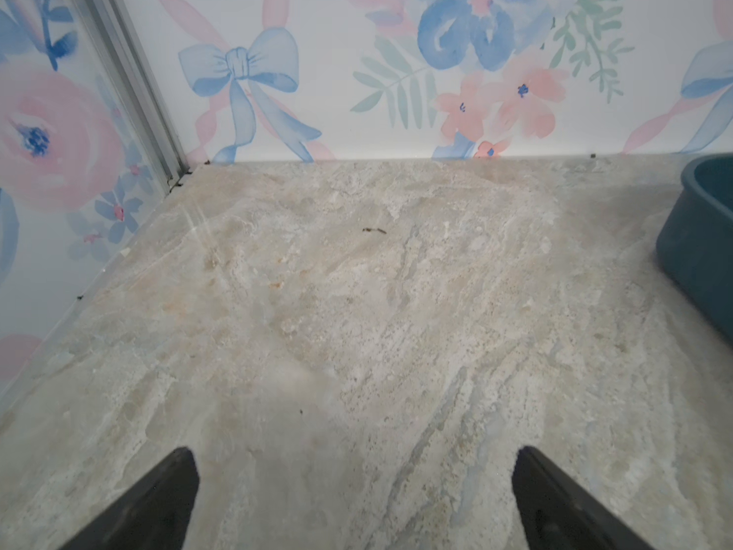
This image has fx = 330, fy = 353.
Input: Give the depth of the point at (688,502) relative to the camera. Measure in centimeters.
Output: 17 centimeters.
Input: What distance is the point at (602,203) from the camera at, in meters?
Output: 0.33 meters.
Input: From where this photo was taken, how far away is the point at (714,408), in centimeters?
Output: 20 centimeters.
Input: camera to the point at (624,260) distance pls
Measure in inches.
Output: 11 inches.
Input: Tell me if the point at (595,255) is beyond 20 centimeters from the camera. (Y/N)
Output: Y.
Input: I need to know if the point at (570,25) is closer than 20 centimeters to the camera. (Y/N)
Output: N.
